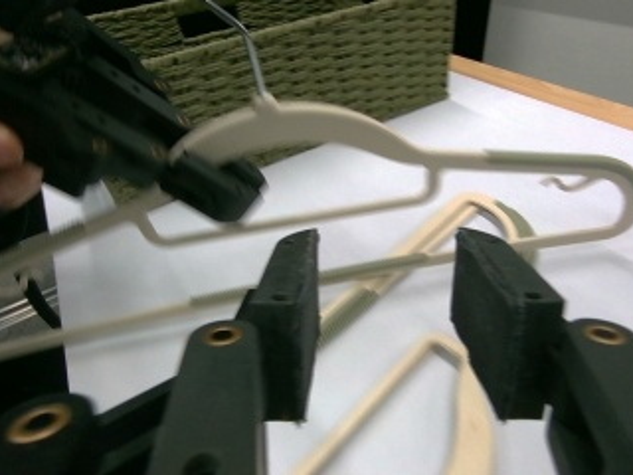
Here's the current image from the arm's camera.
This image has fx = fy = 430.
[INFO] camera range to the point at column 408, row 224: 12.8 inches
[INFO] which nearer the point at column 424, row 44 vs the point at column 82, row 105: the point at column 82, row 105
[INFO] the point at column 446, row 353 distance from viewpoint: 9.2 inches
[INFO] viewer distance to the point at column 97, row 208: 16.2 inches
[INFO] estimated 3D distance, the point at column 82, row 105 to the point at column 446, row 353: 8.2 inches
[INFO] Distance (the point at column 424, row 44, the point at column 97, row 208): 14.2 inches
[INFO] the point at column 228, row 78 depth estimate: 14.5 inches
